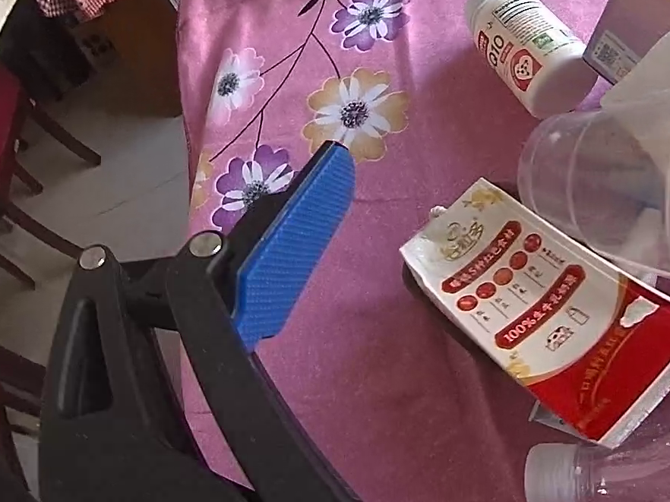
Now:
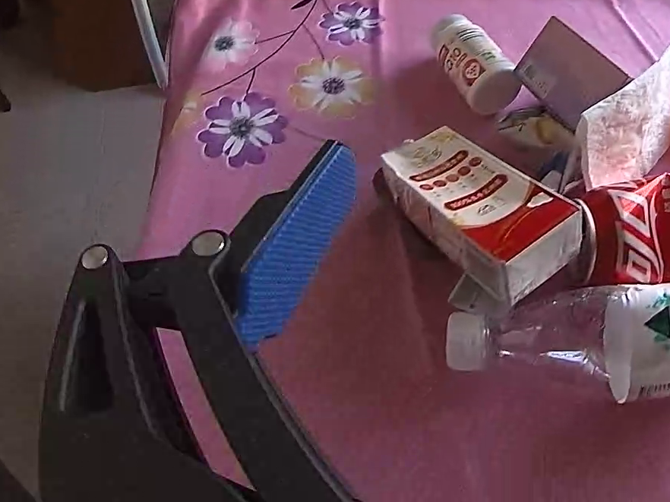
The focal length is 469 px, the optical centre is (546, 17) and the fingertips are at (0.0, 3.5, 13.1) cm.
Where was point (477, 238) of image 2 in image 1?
[550, 399]
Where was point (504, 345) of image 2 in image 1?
[603, 482]
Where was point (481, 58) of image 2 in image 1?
[534, 46]
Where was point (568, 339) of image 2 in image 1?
out of view
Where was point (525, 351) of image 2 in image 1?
[630, 488]
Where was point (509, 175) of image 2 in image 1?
[586, 266]
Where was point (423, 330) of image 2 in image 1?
[503, 453]
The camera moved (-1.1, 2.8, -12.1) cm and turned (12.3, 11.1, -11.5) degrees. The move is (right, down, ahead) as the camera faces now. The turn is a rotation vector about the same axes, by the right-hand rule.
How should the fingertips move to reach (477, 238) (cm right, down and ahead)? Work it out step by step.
Match in image 1: (550, 399)
Lens distortion: too large to triangulate
Estimated depth ≈ 19.4 cm
Right of the camera ≈ -3.1 cm
Down from the camera ≈ 10.0 cm
From the fingertips = (right, down, depth) − fingertips = (-3.1, 10.0, 19.4) − (0.0, 3.5, 13.1) = (-3.1, 6.5, 6.3) cm
Between the fingers? no
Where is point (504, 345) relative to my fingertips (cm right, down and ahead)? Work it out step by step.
Match in image 1: (603, 482)
Lens distortion: too large to triangulate
Estimated depth ≈ 18.8 cm
Right of the camera ≈ -2.0 cm
Down from the camera ≈ 16.1 cm
From the fingertips = (right, down, depth) − fingertips = (-2.0, 16.1, 18.8) − (0.0, 3.5, 13.1) = (-2.0, 12.6, 5.7) cm
Between the fingers? no
